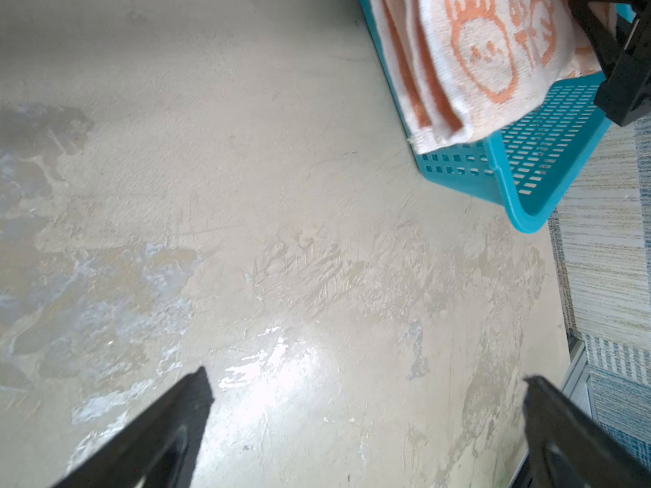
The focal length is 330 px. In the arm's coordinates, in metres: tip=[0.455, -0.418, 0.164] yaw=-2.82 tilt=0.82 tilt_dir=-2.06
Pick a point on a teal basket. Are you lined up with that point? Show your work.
Teal basket: pixel (547, 159)
Where the gripper would land if it went straight down: (220, 306)
Error right in the picture ~ 0.255 m
Error up in the picture ~ 0.105 m
Picture right, in the arm's axes = (cos(yaw), sin(yaw)) = (cos(-2.82), sin(-2.82)) = (-0.949, -0.316)
Picture up, in the arm's axes = (-sin(yaw), cos(yaw)) = (0.316, -0.949)
Move = error right * picture right + error up * picture up = 0.255 * (-0.949, -0.316) + 0.105 * (0.316, -0.949) = (-0.209, -0.180) m
Goal = tip + move = (0.455, -0.418) + (-0.209, -0.180) = (0.246, -0.598) m
Length of the move = sqrt((-0.209)**2 + (-0.180)**2) = 0.276 m
Lined up (within 0.02 m)? 0.276 >= 0.02, so no
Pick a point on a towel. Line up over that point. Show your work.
Towel: pixel (482, 37)
Where the gripper would land if it went straight down: (220, 306)
Error right in the picture ~ 0.113 m
Error up in the picture ~ 0.152 m
Picture right, in the arm's axes = (cos(yaw), sin(yaw)) = (cos(-2.82), sin(-2.82)) = (-0.949, -0.316)
Picture up, in the arm's axes = (-sin(yaw), cos(yaw)) = (0.316, -0.949)
Move = error right * picture right + error up * picture up = 0.113 * (-0.949, -0.316) + 0.152 * (0.316, -0.949) = (-0.059, -0.180) m
Goal = tip + move = (0.455, -0.418) + (-0.059, -0.180) = (0.396, -0.598) m
Length of the move = sqrt((-0.059)**2 + (-0.180)**2) = 0.189 m
Lined up before moving (within 0.02 m)? 0.189 >= 0.02, so no
